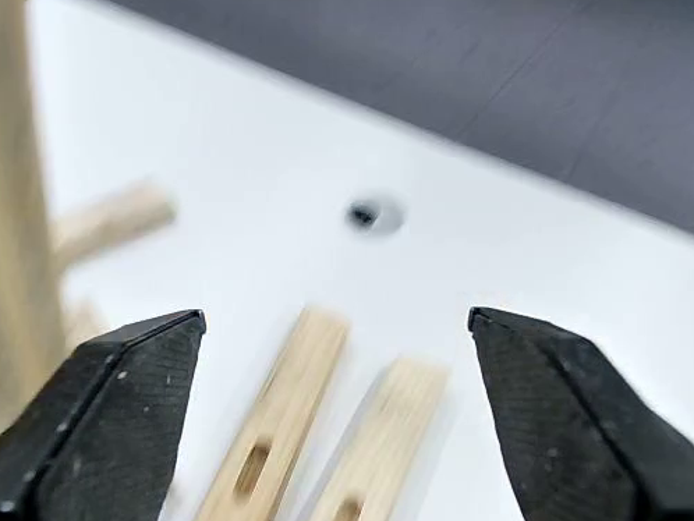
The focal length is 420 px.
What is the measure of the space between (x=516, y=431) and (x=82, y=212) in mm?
357

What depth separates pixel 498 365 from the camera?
89 millimetres

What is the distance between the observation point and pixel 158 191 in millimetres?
354

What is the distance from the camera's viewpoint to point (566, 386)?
0.205 ft

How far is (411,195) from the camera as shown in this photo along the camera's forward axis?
0.414 metres

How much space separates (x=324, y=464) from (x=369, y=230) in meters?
0.206

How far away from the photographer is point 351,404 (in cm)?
26.6

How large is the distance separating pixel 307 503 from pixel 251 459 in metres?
0.040

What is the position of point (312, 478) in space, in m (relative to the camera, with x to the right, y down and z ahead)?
(-0.020, 0.125, 0.234)

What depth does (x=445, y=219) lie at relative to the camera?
0.394m

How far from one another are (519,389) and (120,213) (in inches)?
13.28

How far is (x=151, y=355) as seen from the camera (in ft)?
0.242

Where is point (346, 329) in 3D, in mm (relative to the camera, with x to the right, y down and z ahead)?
(-1, 46, 280)

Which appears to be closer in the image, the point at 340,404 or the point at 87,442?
the point at 87,442

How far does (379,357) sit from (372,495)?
9.6 centimetres

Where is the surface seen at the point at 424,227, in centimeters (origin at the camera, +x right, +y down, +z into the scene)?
(7.0, -2.9, 38.6)

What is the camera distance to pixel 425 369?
0.860ft

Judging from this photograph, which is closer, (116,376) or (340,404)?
(116,376)

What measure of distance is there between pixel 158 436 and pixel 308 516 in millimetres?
181

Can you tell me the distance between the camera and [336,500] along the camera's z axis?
21.0 centimetres
